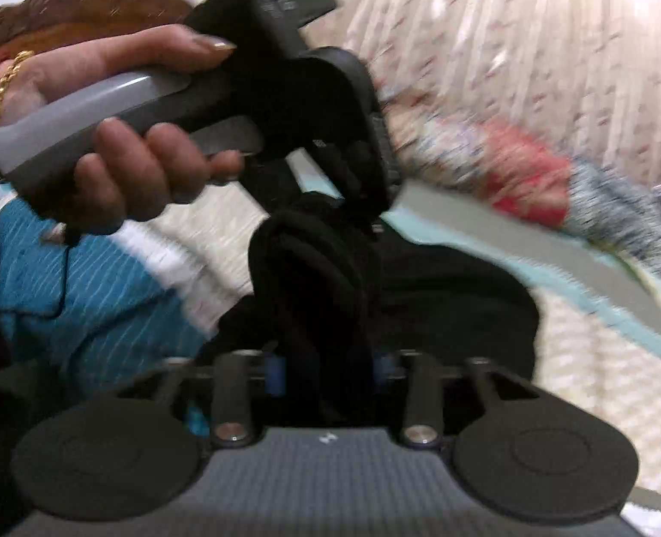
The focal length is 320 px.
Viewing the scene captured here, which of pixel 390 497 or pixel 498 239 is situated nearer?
pixel 390 497

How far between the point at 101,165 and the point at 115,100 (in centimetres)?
3.0

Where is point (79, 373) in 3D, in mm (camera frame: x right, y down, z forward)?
(-185, 79, 173)

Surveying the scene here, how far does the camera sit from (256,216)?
440 millimetres

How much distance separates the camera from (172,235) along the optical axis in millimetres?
355

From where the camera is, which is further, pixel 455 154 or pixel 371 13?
pixel 371 13

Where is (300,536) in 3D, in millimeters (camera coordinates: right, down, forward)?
(-4, 37, 33)

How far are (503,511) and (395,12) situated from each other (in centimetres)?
152.6

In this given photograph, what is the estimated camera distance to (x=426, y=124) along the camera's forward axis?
2.641ft

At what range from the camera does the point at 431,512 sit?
0.119 ft

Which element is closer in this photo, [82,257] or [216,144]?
[216,144]

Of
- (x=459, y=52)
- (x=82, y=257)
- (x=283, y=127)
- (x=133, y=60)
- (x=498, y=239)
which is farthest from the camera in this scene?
(x=459, y=52)

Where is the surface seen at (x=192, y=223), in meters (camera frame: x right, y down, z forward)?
(-0.178, -0.058, 0.386)

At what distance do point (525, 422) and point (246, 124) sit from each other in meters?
0.17

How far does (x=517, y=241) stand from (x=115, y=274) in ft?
2.04

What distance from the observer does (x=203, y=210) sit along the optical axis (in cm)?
42.7

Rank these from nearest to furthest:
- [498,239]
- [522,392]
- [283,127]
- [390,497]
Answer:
[390,497] < [522,392] < [283,127] < [498,239]

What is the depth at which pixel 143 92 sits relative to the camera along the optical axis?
0.11 meters

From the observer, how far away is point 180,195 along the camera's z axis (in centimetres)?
13.1

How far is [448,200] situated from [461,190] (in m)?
0.04

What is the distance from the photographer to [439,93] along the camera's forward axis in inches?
44.16

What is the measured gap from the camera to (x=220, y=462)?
0.05 metres

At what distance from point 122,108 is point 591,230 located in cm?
77.2
